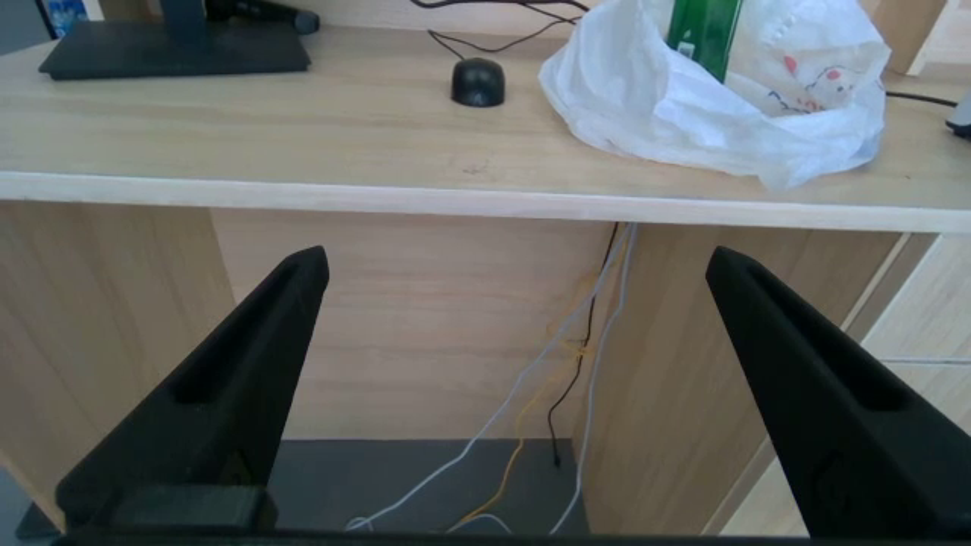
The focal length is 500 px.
<question>Which way should the camera pan to bring the bag at x=713, y=123 to the centre of the view, right or left? Return JSON.</question>
<answer>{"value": "right"}</answer>
<question>Does the left side of the frame lie nearer to the bag at x=713, y=123 than the right side does? Return JSON.</question>
<answer>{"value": "no"}</answer>
